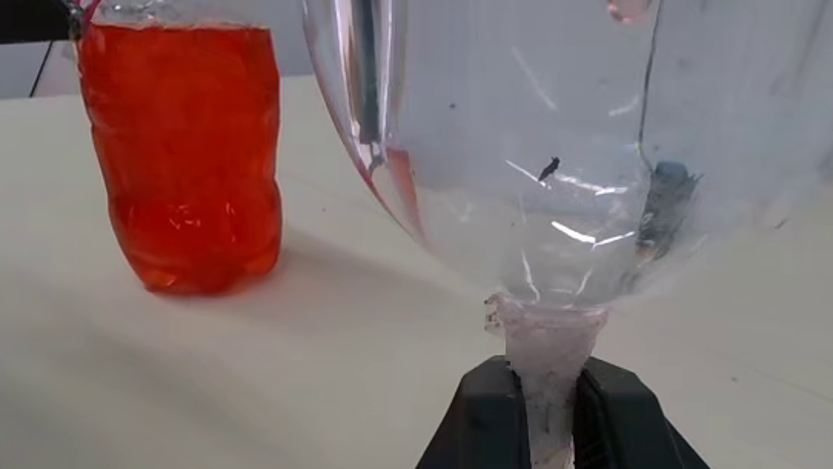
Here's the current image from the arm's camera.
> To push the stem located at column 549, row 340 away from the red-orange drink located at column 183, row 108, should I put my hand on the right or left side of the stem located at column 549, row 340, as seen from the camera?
left
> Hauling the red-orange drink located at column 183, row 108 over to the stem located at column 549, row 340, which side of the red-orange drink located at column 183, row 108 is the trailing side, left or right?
left
